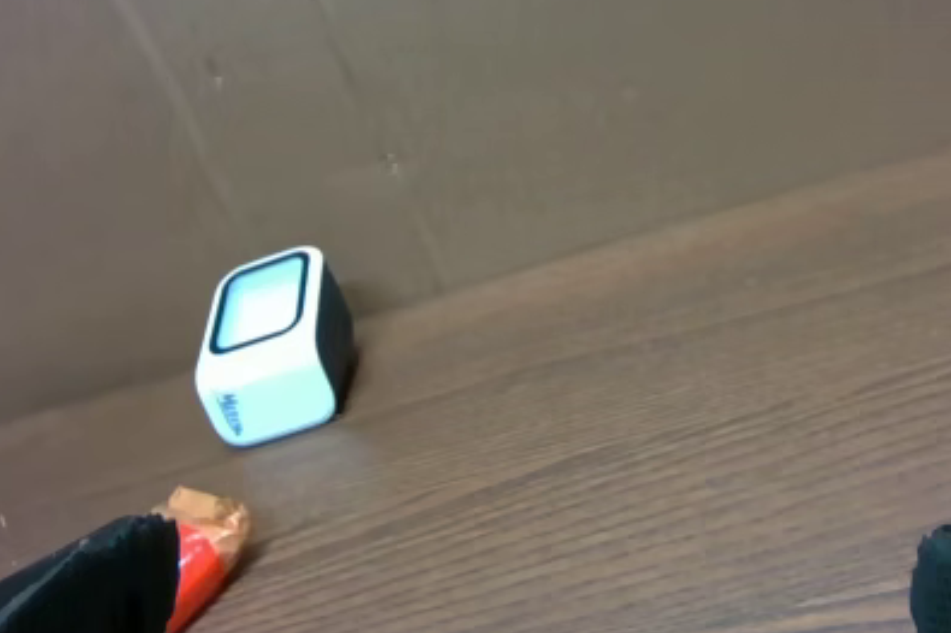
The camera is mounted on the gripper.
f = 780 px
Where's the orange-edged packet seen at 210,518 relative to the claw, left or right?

left

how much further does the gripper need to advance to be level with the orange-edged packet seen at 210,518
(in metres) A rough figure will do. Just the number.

0.27

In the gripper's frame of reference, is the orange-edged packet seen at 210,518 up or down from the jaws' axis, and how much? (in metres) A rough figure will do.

0.23 down

